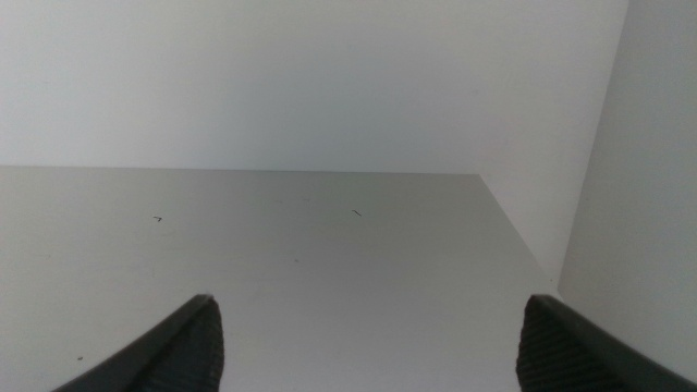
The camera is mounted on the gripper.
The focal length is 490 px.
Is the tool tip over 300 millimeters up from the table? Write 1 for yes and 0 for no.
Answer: 0
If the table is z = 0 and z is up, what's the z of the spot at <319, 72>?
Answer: Roughly 133 millimeters
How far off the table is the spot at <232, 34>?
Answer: Roughly 175 millimeters
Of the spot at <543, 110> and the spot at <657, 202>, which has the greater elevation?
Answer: The spot at <543, 110>
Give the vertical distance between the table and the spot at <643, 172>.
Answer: Roughly 51 millimeters
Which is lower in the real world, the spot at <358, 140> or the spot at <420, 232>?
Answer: The spot at <420, 232>
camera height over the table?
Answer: Roughly 255 millimeters
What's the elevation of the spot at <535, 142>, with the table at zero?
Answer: Roughly 47 millimeters
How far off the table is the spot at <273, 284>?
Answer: Roughly 0 millimeters
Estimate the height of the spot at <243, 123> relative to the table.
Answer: Roughly 65 millimeters
